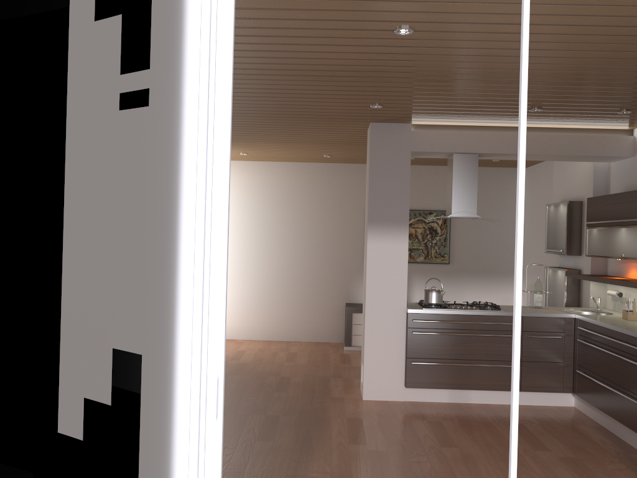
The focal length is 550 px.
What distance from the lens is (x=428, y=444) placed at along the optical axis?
4246 mm

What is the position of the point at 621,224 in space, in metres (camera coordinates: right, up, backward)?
(2.71, 0.13, -4.93)

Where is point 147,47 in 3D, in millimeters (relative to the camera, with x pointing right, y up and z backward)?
(-599, 671, -1936)

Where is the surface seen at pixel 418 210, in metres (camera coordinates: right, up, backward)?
(1.50, 0.43, -8.27)

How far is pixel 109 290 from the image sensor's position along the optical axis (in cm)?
194

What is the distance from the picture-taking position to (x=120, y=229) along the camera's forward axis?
194 cm

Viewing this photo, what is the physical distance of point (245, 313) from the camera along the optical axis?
27.3 ft

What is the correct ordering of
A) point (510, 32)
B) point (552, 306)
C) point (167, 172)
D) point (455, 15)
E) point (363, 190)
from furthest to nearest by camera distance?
point (363, 190), point (552, 306), point (510, 32), point (455, 15), point (167, 172)

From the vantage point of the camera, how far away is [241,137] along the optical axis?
6359 millimetres

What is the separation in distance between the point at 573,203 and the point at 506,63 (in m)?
3.09

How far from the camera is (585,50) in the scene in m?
3.24

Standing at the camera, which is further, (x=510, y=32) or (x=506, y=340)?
(x=506, y=340)

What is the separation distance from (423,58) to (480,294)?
5.51 metres

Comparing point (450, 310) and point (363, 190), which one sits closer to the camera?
point (450, 310)

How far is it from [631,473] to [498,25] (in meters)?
3.12

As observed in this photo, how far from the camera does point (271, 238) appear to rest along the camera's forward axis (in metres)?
8.33

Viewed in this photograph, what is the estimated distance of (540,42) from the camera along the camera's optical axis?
123 inches

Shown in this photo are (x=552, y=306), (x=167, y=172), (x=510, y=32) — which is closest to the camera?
(x=167, y=172)

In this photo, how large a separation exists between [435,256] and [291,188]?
7.86ft

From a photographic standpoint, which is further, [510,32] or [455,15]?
[510,32]

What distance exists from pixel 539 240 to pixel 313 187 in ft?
10.8

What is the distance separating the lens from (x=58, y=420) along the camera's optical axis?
1941 millimetres

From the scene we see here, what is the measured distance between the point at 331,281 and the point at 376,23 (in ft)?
18.6
